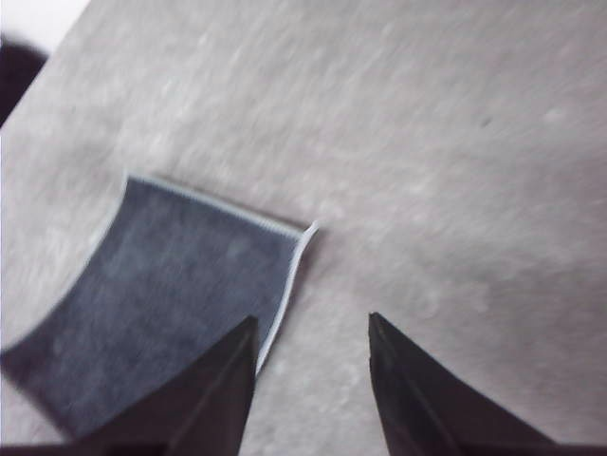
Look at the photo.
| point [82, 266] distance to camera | 17.4 inches. |
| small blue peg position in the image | Not in frame. |
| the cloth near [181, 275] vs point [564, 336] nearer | Point [564, 336]. |
